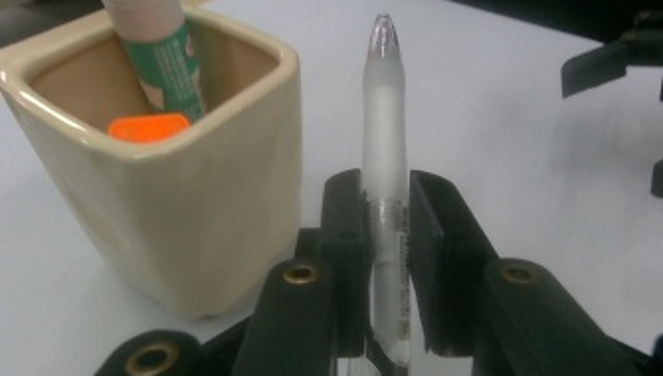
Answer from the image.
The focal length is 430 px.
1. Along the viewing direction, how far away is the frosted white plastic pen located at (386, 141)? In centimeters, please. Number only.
9.1
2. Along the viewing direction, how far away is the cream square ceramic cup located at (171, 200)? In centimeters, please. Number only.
13.4
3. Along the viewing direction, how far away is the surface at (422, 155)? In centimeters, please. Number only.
28.9
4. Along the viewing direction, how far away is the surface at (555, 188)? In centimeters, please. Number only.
27.5
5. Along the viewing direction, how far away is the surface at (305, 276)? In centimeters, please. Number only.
7.2
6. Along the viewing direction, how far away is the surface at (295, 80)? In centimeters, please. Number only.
15.8
